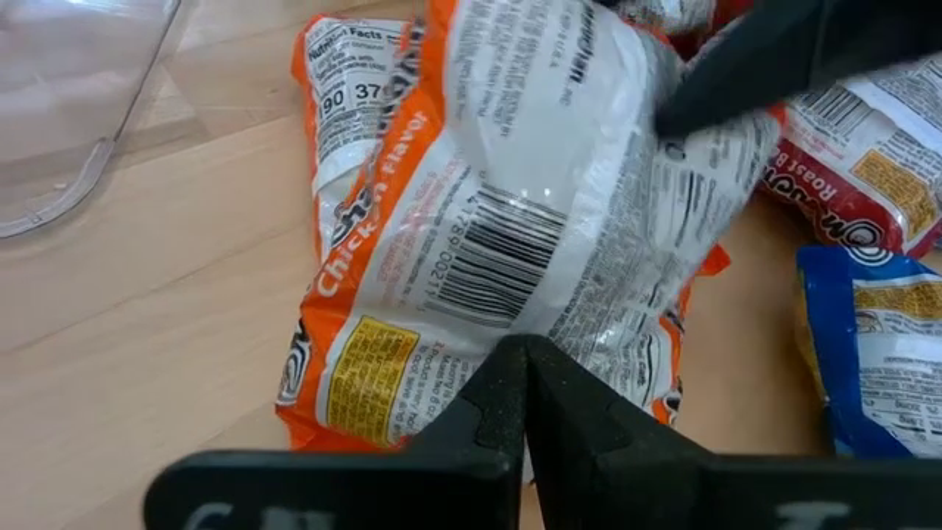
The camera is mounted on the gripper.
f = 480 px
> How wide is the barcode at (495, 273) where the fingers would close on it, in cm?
Something like 2.0 cm.
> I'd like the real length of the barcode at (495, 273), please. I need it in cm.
My estimate is 3.1 cm.
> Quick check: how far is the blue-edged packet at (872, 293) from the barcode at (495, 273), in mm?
Close to 175 mm.
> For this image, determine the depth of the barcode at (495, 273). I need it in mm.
Depth: 106 mm.
